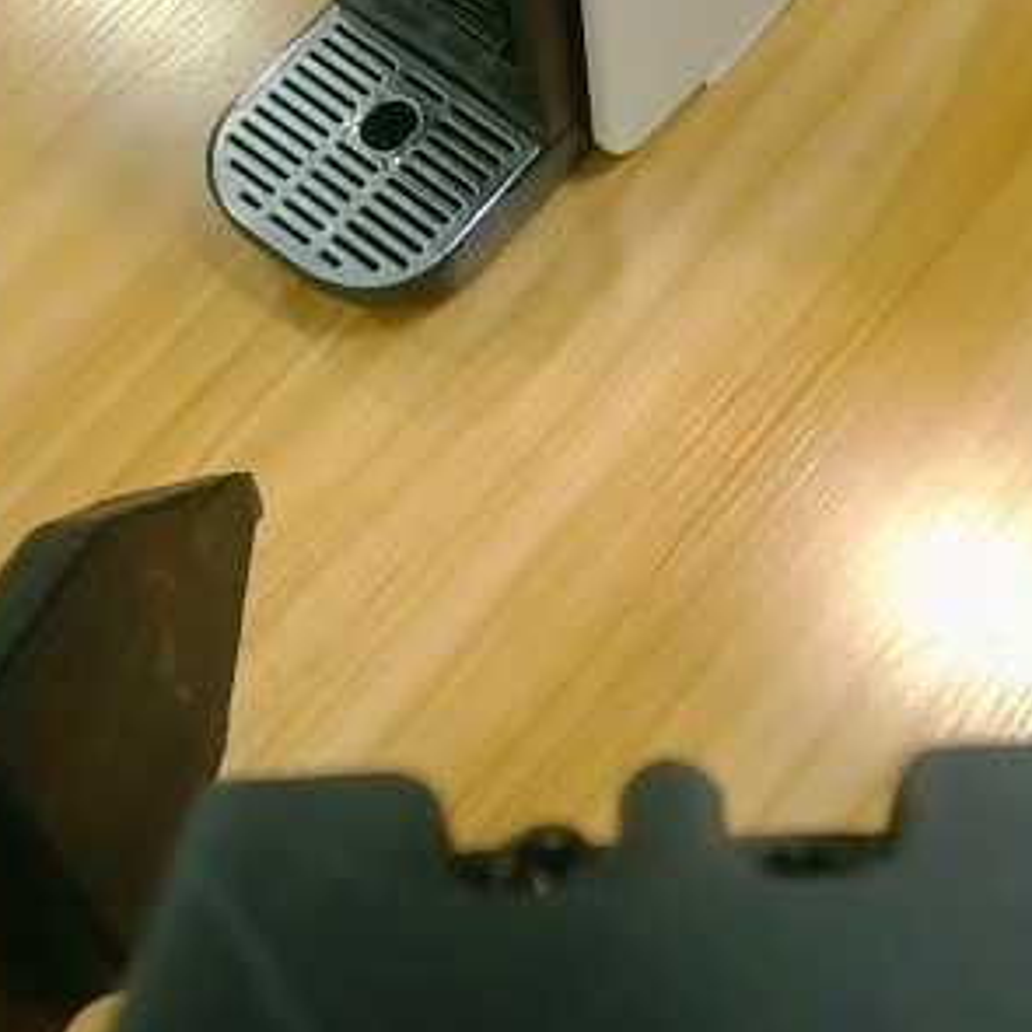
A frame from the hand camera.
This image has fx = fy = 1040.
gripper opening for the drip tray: 8.1cm.
